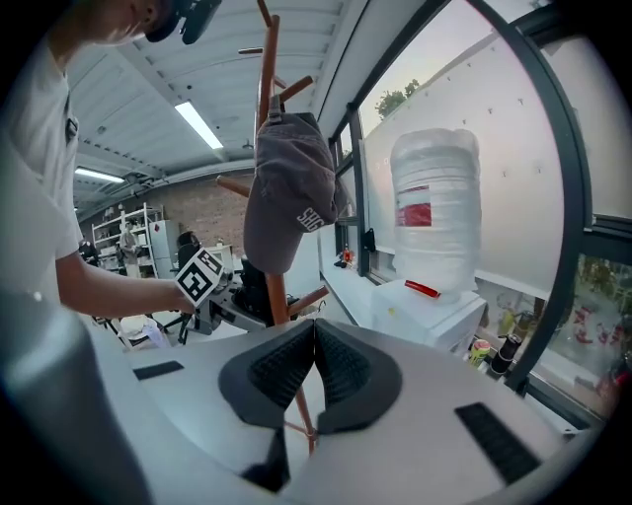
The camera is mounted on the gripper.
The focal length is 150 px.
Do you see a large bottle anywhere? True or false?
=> True
